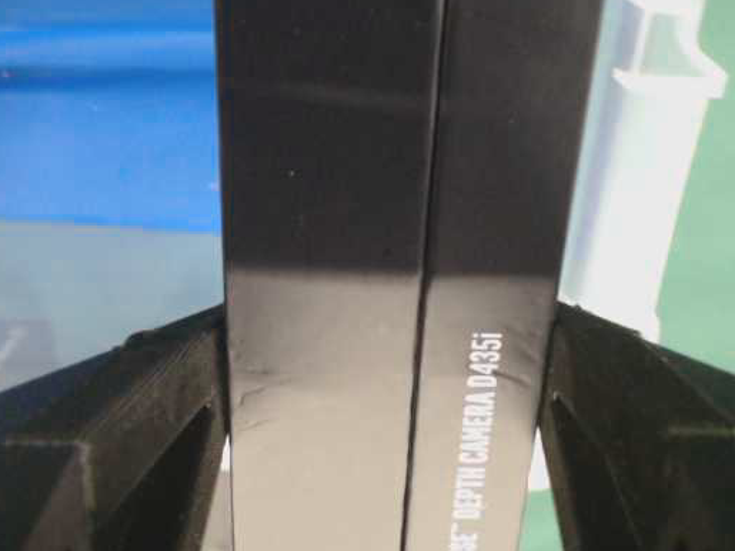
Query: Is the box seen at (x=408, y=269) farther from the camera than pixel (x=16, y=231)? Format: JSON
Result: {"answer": false}
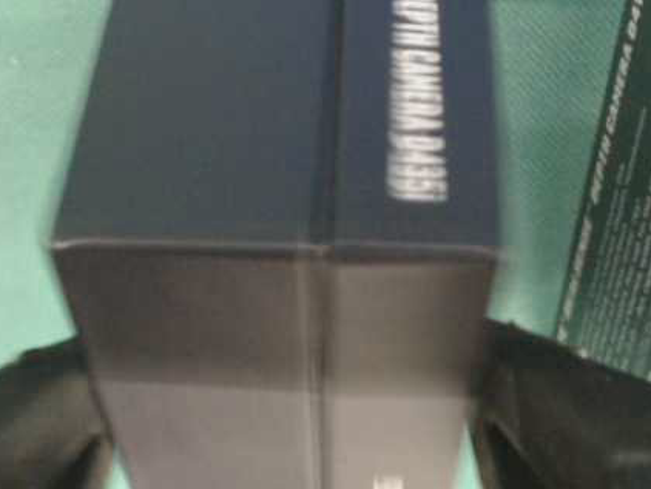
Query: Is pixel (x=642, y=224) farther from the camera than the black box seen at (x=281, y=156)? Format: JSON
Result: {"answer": true}
